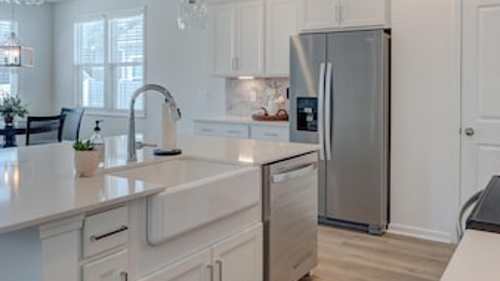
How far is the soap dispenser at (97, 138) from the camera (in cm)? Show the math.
Edges: (95, 119), (101, 162)
Actual span ≈ 19.2 cm
Apparent span = sqrt((101 - 95)^2 + (162 - 119)^2) = 43 px
Focal length ≈ 440 px
Distance = focal length * actual span / apparent span = 440 * 19.2 / 43 = 196.5 cm
